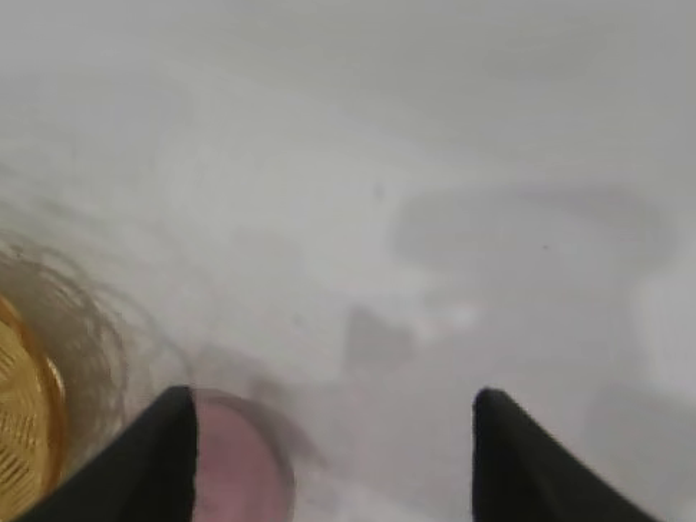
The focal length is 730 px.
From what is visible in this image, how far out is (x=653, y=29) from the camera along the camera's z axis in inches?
9.18

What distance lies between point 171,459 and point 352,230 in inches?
5.89

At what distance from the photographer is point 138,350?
0.26 meters

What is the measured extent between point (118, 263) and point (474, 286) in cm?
12.5

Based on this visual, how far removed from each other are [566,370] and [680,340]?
3.4cm

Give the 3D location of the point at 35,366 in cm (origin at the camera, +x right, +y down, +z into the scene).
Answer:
(-9.4, 3.2, 22.3)

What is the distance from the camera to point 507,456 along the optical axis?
102 millimetres

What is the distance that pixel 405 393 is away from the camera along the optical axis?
0.773 feet

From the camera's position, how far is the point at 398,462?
0.769 feet

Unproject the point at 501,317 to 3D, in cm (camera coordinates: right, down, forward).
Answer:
(4.8, 1.8, 23.3)

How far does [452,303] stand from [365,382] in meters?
0.04

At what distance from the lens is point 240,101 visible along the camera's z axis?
25.9 cm

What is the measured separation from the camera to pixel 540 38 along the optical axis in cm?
24.0

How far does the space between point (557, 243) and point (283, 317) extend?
0.301 ft

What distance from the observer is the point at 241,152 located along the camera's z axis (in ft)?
0.84

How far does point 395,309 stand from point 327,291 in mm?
23

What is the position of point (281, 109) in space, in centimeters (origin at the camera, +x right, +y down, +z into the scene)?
(-2.3, -5.3, 25.6)

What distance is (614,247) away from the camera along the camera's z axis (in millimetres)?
228
